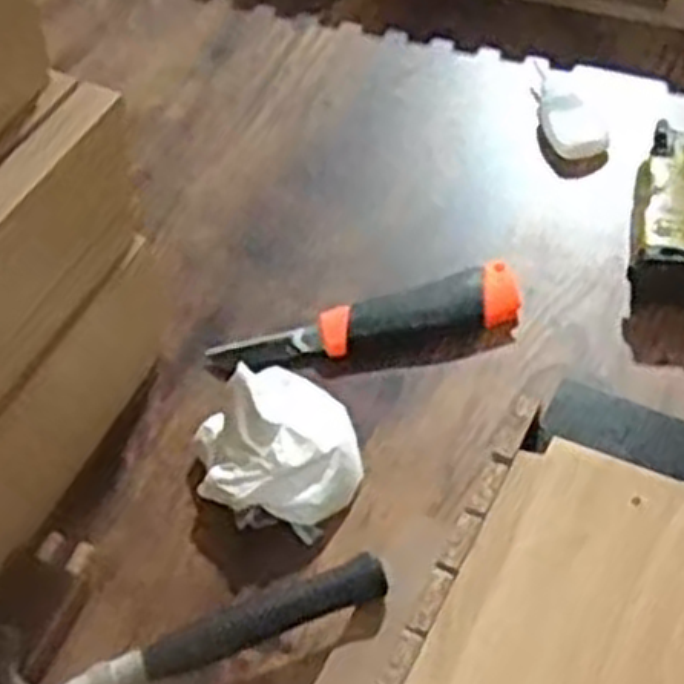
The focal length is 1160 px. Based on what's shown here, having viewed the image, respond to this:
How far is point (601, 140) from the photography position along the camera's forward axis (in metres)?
0.812

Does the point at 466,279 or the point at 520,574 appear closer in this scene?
the point at 520,574

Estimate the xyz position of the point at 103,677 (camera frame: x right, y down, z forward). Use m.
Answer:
(-0.117, 0.164, 0.573)

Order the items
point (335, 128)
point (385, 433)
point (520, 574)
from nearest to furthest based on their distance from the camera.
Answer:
point (520, 574) < point (385, 433) < point (335, 128)

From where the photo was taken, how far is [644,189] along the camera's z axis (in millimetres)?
744

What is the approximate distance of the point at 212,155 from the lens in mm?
850

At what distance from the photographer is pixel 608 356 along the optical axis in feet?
2.332

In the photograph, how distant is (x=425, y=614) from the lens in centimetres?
57.7

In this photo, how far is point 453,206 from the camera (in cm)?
79.4

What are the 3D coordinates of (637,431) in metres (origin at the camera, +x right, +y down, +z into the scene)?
(0.168, 0.051, 0.655)

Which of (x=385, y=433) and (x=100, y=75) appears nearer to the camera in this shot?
(x=385, y=433)

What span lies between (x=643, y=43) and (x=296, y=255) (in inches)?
13.78

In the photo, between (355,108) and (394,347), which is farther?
(355,108)

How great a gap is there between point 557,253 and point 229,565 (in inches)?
11.72

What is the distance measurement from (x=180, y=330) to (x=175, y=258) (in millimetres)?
48

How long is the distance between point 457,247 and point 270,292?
0.128m

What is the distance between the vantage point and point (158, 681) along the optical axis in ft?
1.900

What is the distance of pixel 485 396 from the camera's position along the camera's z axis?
0.700 metres

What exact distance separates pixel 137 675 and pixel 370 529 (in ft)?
0.484

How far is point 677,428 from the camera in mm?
658

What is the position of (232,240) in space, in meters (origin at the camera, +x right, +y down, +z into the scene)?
(-0.076, -0.071, 0.803)

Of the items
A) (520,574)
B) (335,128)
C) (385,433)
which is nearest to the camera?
(520,574)

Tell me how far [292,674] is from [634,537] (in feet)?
0.615
